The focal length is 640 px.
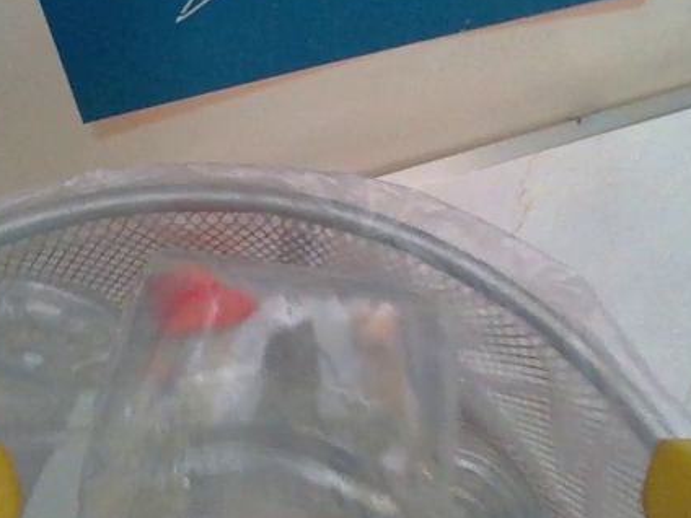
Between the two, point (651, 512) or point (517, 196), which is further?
point (517, 196)

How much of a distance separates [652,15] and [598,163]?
0.400 ft

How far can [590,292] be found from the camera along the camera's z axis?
492 millimetres

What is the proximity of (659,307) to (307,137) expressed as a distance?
0.294 meters

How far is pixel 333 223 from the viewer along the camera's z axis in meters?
0.171

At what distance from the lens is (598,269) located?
50.2 cm

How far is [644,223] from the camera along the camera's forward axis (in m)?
0.526

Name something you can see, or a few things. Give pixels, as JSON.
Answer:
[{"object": "bin", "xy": [530, 295]}, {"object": "blurred clear bottle", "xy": [269, 450]}]

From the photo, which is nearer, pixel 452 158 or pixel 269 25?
pixel 269 25

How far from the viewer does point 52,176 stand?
379mm

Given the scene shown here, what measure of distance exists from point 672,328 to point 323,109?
305 mm

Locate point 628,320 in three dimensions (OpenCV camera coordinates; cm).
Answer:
(21.0, 4.5, 48.6)

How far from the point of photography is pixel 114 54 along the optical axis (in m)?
0.320

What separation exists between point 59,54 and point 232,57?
9.3 cm

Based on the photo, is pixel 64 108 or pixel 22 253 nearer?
pixel 22 253

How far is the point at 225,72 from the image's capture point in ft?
1.196

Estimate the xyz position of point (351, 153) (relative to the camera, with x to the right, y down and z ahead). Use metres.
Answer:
(0.004, -0.082, 0.499)

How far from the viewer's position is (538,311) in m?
0.165
